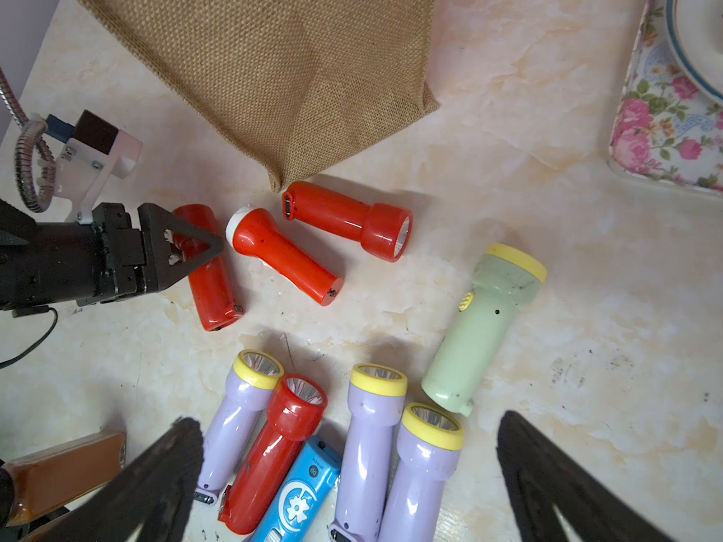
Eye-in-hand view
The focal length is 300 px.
Q: If a finger tracing straight across the picture must touch the green flashlight at (509, 275) before the lilac flashlight at (377, 390), does it start from the left or right?
[A] left [B] right
A: [B] right
Q: Suppose the green flashlight at (509, 275) leans over sideways onto the lilac flashlight at (377, 390). Which side of the green flashlight at (509, 275) should be propped, right or left, camera's view?
[A] right [B] left
A: [B] left
